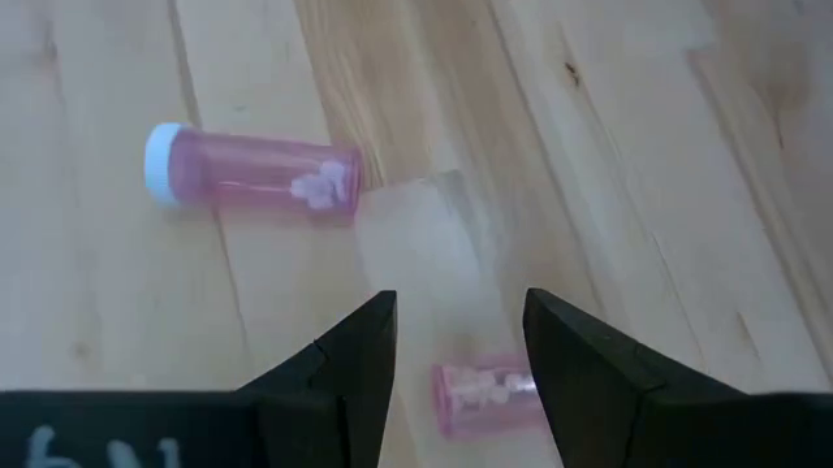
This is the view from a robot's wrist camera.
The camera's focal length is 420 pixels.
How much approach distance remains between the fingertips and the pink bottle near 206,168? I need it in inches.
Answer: 1.5 inches
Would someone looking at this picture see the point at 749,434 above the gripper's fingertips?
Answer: no
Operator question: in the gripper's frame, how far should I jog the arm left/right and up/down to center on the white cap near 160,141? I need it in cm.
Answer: left: 8.9 centimeters; up: 3.8 centimeters
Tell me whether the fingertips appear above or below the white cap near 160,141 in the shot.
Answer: below
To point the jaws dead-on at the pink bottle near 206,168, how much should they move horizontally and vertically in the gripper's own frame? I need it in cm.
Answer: left: 8.1 centimeters; up: 2.8 centimeters
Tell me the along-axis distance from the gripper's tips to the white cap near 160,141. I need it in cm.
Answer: 3.1 centimeters
